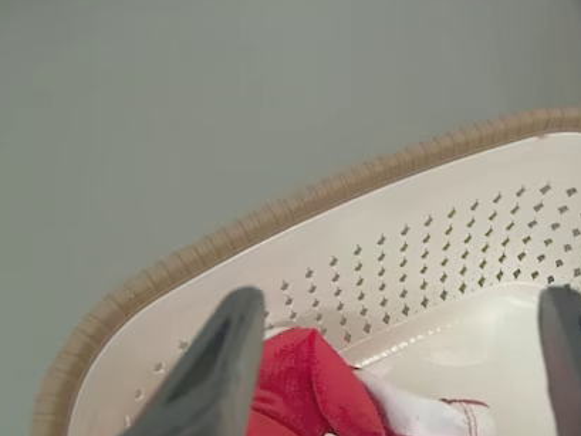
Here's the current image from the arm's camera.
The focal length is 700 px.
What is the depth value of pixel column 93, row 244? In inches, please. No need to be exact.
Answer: Roughly 17in from the viewpoint.
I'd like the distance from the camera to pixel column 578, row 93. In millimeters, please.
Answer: Somewhere near 479mm.
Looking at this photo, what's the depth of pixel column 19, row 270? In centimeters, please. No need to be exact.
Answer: It's roughly 43cm from the lens.
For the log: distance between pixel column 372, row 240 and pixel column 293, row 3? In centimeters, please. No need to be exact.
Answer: About 26cm.
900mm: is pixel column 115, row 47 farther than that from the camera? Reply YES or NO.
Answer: NO
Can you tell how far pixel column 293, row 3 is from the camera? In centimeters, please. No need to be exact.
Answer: Depth: 52cm.
